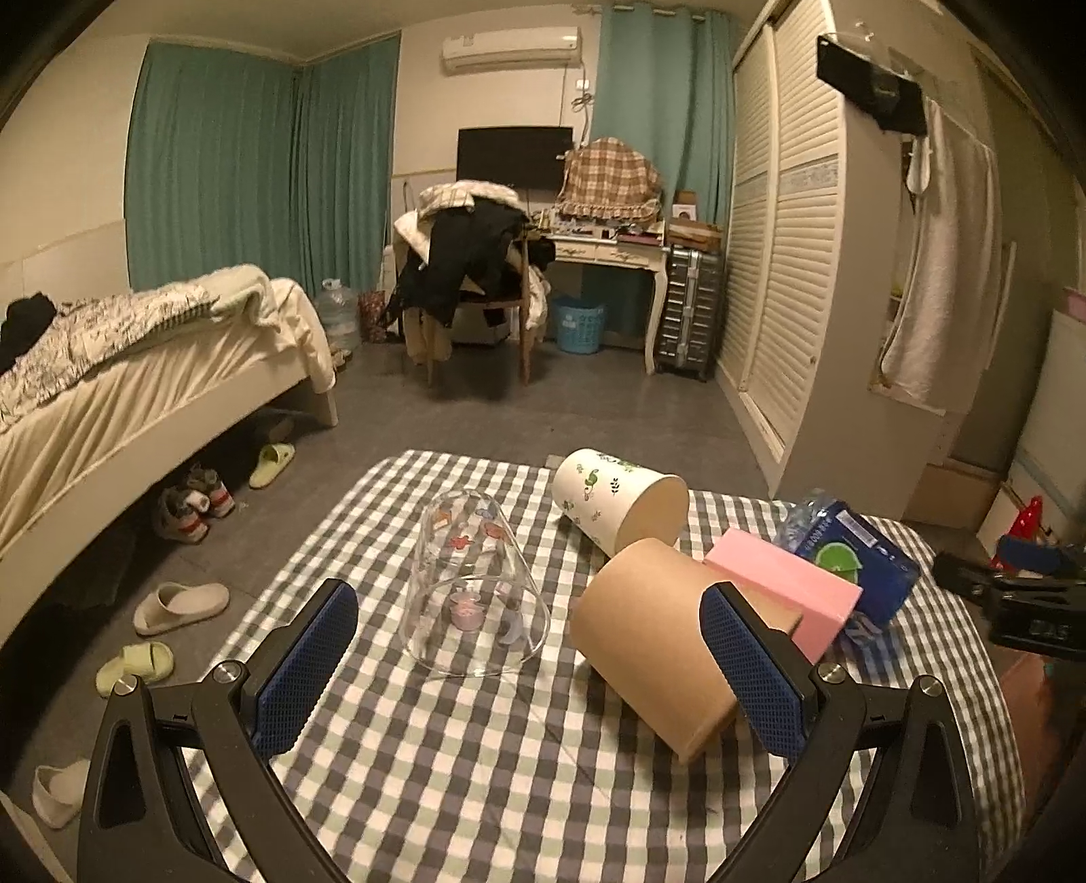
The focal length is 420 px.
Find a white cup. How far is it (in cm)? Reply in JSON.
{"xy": [615, 500], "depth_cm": 25.4}
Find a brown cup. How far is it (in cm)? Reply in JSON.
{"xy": [656, 639], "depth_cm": 15.5}
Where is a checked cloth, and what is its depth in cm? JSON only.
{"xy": [476, 782], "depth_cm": 15.2}
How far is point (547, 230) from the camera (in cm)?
209.3
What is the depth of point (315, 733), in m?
0.159
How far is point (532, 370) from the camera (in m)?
2.185
